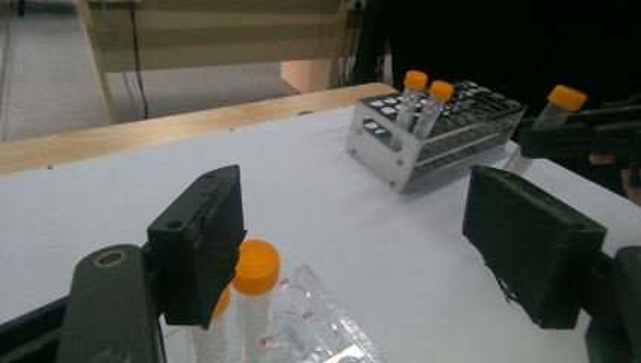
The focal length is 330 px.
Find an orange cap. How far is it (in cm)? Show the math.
Location: (254, 280)
Endpoints: (252, 295), (263, 241)
Apparent span = √((263 - 252)² + (295 - 241)²) = 55 px
Actual span ≈ 2.2 cm
Depth = focal length × actual span / apparent span = 330 × 2.2 / 55 = 13.2 cm
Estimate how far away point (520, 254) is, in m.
0.079
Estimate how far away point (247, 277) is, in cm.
12.7
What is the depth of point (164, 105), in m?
1.831
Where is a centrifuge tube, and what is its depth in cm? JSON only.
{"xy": [566, 99], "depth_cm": 23.1}
